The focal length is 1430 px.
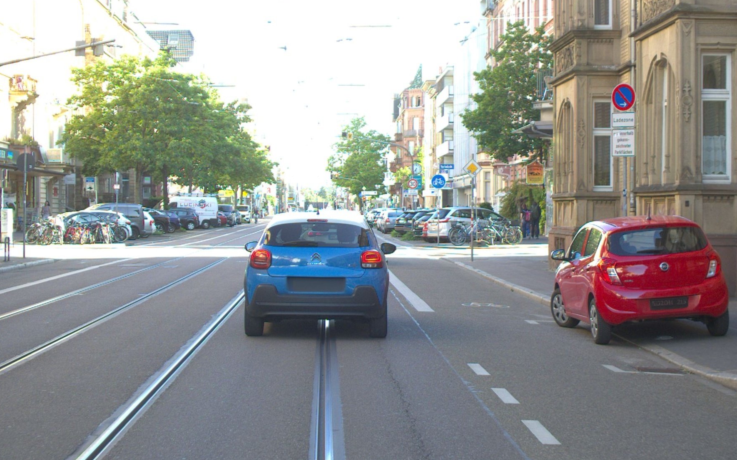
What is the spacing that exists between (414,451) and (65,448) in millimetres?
2201

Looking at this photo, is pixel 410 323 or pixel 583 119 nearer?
pixel 410 323

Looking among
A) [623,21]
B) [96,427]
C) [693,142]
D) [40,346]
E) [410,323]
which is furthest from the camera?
[623,21]

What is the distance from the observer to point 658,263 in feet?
54.8

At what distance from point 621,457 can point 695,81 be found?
48.0 feet

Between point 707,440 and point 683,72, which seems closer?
point 707,440

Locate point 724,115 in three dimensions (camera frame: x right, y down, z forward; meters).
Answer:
(6.32, -2.02, 25.40)

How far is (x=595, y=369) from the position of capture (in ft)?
47.1

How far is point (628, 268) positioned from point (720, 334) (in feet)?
5.75

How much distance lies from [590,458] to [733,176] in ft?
48.7

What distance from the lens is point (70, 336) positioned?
16.8 meters

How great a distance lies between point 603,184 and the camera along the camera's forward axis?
3215 centimetres

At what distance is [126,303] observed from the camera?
74.1 feet

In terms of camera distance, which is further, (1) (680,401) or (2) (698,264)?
(2) (698,264)

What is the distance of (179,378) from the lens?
42.7 feet

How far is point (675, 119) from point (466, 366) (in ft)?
38.9

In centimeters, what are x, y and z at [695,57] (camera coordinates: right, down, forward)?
(518, -272, 2267)

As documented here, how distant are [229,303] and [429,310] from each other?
10.6 ft

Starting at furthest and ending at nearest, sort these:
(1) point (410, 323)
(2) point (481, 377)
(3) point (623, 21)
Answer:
(3) point (623, 21) > (1) point (410, 323) > (2) point (481, 377)

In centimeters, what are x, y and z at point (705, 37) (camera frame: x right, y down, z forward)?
(534, -303, 2267)

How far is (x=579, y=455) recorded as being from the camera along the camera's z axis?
9014mm

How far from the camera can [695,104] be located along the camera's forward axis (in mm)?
22687

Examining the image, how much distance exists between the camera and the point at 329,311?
15993mm
